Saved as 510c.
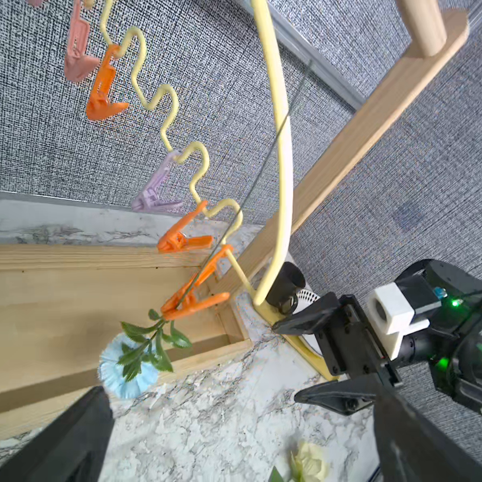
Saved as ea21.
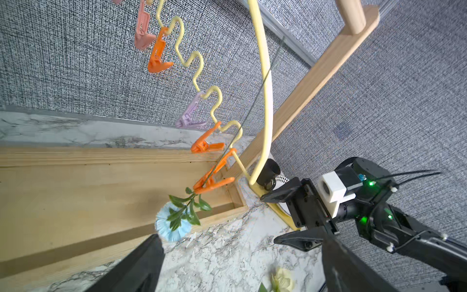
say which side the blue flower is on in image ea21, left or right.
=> left
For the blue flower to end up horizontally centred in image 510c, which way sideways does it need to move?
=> right
